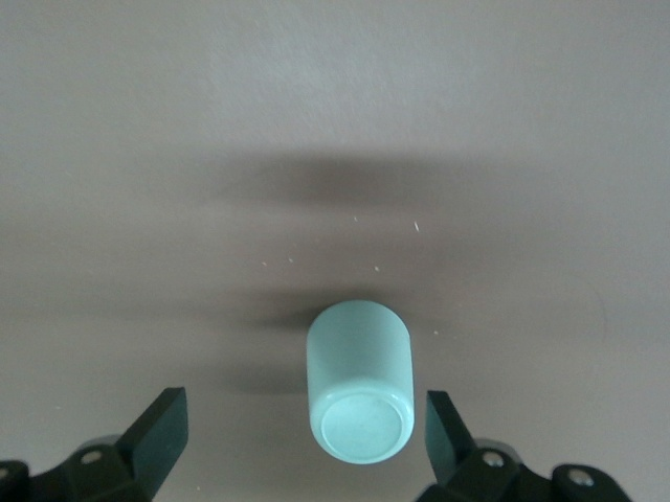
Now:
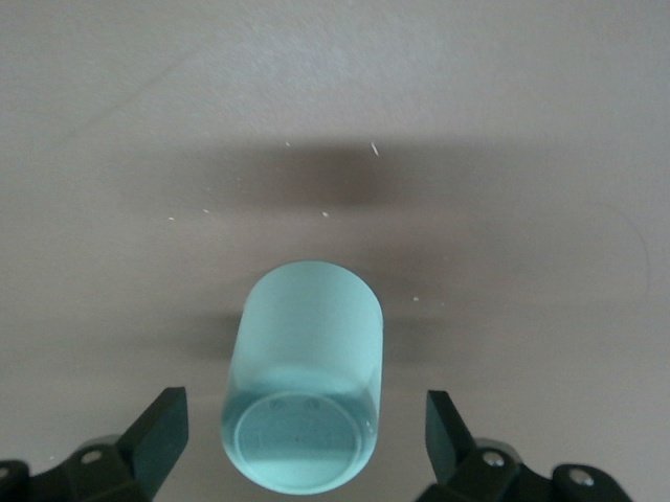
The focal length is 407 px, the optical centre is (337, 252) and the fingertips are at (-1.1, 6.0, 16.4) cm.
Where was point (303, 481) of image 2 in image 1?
[364, 454]
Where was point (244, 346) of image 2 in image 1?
[319, 364]
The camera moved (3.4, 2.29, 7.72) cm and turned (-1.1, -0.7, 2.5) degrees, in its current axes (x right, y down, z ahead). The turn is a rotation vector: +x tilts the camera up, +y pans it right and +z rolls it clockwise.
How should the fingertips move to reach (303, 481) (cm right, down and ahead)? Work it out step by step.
Match in image 1: (364, 454)
Lens distortion: small
Corrected for the turn = (364, 454) rotated by (1.1, 0.7, -2.5) degrees = (377, 443)
Parallax in x = 377 - 303 = 74 px
Pixels from centre = 377 - 337 = 40 px
Depth = (focal length × move right - pixels from centre × move ahead) / parallax = (407 × 3.4 - 40 × 7.72) / 74 = (1383.8 - 308.8) / 74 = 1075 / 74 = 14.5 cm
Right of the camera = (x - centre x) × depth / focal length = (303 - 337) × 14.5 / 407 = -1.2 cm
Down from the camera = (y - centre y) × depth / focal length = (481 - 252) × 14.5 / 407 = 8.2 cm
Offset = (right, down, depth) - fingertips = (-1.2, 8.2, 14.5) - (-1.1, 6.0, 16.4) = (-0.1, 2.2, -1.9) cm
Between the fingers? no
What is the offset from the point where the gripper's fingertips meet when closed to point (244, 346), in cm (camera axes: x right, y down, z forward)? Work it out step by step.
Match in image 1: (319, 364)
Lens distortion: small
Corrected for the turn = (319, 364) rotated by (1.1, 0.7, -2.5) degrees = (329, 356)
Parallax in x = 329 - 244 = 85 px
Pixels from centre = 329 - 337 = -8 px
Depth = (focal length × move right - pixels from centre × move ahead) / parallax = (407 × 3.4 - (-8) × 7.72) / 85 = (1383.8 - (-61.76)) / 85 = 1445.56 / 85 = 17.0 cm
Right of the camera = (x - centre x) × depth / focal length = (244 - 337) × 17.0 / 407 = -3.9 cm
Down from the camera = (y - centre y) × depth / focal length = (346 - 252) × 17.0 / 407 = 3.9 cm
Offset = (right, down, depth) - fingertips = (-3.9, 3.9, 17.0) - (-1.1, 6.0, 16.4) = (-2.8, -2.1, 0.6) cm
Between the fingers? no
